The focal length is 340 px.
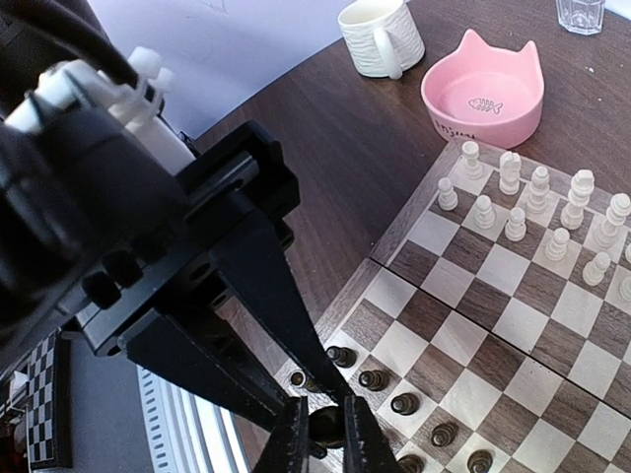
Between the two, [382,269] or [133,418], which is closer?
[382,269]

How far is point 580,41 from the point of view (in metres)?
0.29

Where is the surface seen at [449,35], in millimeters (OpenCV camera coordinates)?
(185, -284, 399)

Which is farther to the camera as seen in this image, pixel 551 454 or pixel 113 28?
pixel 113 28

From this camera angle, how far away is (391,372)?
0.691ft

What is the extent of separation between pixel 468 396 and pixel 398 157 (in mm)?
237

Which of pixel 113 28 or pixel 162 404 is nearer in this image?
pixel 162 404

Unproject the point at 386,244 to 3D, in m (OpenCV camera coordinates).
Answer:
(0.052, 0.009, 0.260)

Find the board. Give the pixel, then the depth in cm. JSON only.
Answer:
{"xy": [523, 320], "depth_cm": 18.7}

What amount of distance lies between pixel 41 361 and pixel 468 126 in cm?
72.3

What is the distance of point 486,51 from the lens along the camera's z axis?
0.976ft

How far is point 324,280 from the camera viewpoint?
30.1 centimetres

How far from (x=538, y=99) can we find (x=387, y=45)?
0.18 metres

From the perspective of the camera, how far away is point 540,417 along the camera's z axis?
15.2cm

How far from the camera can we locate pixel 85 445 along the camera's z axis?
325mm

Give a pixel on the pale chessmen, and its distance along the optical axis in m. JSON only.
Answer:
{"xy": [510, 172], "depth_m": 0.214}

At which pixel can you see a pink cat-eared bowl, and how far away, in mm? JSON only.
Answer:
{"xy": [483, 89], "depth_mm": 313}

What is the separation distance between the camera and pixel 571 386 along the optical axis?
15.1cm

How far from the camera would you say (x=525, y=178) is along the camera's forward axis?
231 millimetres

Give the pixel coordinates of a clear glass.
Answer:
[582, 15]

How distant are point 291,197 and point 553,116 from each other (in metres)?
0.30

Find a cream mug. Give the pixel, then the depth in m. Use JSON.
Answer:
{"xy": [380, 35], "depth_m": 0.334}
